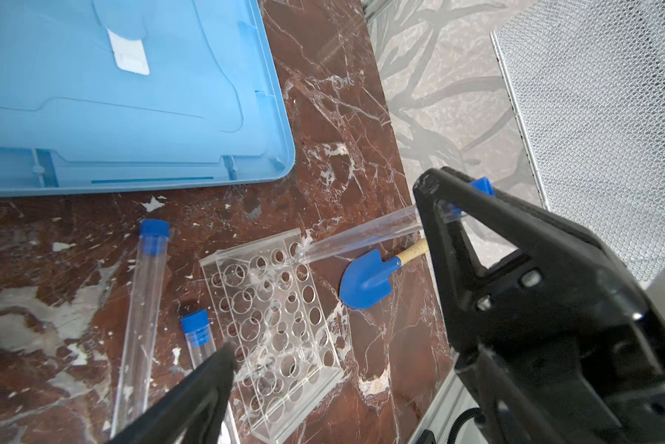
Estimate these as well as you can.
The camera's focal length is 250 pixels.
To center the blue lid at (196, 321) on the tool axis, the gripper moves 11 cm to the left and 5 cm down.
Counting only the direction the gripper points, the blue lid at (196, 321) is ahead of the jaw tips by 6 cm.
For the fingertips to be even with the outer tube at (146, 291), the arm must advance 7 cm.
